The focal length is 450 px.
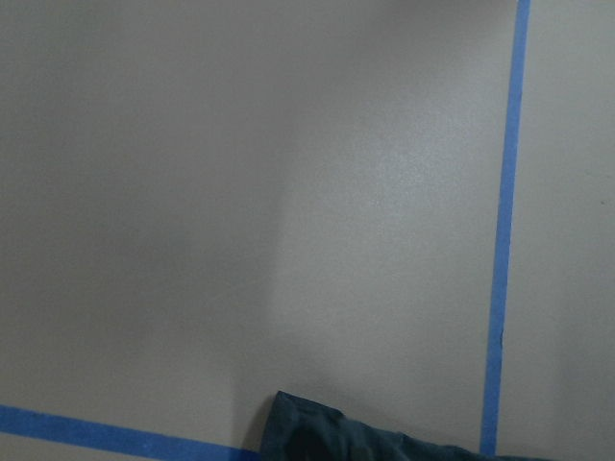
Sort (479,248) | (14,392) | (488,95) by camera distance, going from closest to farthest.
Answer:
(14,392)
(479,248)
(488,95)

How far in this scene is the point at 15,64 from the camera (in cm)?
21.0

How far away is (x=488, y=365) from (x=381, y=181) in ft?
0.379

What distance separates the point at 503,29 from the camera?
0.984 feet

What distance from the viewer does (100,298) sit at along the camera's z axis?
0.198m

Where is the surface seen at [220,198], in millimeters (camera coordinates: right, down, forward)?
(-44, -17, 223)

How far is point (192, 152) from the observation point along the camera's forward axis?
0.224 m

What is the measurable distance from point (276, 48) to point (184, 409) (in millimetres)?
192

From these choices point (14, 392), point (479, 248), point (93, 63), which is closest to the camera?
point (14, 392)

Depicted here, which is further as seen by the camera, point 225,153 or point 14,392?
point 225,153

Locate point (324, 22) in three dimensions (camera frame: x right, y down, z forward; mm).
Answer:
(10, -124, 262)

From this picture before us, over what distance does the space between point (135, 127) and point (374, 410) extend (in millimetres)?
182

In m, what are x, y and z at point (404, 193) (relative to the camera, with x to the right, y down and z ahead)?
(0.054, -0.022, 0.252)

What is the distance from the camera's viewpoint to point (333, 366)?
0.721ft

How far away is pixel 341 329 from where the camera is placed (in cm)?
22.5

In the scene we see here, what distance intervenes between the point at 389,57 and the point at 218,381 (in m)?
0.207

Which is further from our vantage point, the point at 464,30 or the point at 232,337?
the point at 464,30

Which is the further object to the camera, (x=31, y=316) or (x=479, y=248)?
(x=479, y=248)

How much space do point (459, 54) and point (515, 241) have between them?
4.87 inches

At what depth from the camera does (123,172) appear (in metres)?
0.213

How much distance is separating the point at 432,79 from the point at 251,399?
0.211 m

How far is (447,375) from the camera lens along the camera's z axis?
0.235 m

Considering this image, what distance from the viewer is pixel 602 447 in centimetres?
25.1
